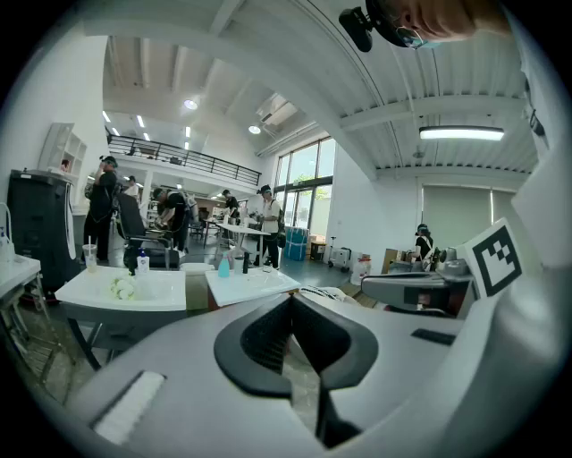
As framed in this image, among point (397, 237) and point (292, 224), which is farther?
point (292, 224)

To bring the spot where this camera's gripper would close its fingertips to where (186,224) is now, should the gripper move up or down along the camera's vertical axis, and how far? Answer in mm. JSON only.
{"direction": "up", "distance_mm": 105}

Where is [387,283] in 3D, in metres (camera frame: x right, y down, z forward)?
(0.113, 0.063, 0.126)

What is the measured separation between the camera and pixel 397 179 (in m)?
2.566

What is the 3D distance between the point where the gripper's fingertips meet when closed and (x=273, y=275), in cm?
105.7

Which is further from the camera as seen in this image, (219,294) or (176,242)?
(176,242)

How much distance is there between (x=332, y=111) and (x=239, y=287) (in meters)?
2.283

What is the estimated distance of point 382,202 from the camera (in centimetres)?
284.0

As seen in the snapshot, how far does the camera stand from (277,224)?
2612 millimetres

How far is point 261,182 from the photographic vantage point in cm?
695.9

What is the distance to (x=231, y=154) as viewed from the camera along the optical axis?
590.0 centimetres

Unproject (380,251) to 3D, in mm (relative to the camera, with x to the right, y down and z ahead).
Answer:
(2184, 570, 2796)

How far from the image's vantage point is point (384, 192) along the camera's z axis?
9.181 feet

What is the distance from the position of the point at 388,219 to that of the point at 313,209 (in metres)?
2.506

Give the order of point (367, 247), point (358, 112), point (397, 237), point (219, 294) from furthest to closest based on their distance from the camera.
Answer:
point (367, 247)
point (397, 237)
point (358, 112)
point (219, 294)

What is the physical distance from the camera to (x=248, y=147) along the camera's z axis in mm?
6309

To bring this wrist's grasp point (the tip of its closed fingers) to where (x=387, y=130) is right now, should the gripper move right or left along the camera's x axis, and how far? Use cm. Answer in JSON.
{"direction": "right", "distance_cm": 154.7}

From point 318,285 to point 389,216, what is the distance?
7.510 feet

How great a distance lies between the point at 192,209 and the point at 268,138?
5.996 m

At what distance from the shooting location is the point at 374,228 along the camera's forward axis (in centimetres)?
296.0

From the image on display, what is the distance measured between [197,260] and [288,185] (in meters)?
4.606

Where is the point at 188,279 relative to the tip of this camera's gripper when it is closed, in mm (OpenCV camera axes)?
(-844, 384, 837)

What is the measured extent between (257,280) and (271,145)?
6428 mm

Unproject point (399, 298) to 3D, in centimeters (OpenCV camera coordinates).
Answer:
(12.2, 7.7, 11.3)

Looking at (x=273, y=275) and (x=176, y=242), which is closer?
(x=273, y=275)

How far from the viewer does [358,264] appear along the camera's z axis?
97.68 inches

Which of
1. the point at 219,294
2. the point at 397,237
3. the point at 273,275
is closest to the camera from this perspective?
the point at 219,294
